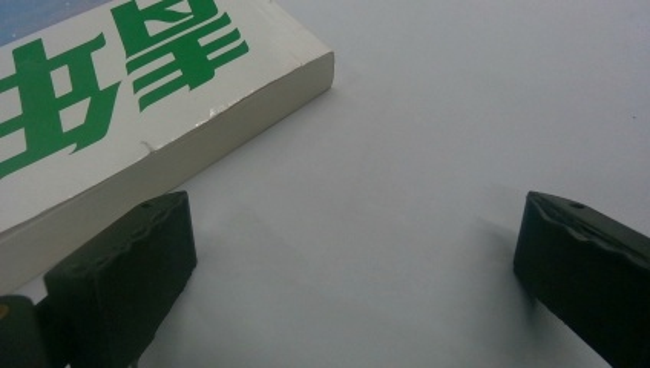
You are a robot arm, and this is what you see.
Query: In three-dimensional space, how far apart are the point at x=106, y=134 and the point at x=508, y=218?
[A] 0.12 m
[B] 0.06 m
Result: A
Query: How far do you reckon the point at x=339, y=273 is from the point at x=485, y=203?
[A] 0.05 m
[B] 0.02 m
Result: A
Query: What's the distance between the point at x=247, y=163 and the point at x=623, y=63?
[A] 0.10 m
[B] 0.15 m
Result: B
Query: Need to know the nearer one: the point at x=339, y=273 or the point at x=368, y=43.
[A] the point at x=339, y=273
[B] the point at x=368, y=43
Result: A
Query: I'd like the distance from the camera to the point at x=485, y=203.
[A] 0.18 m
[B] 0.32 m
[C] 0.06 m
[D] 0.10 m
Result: D
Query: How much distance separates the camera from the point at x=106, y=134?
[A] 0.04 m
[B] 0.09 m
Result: B
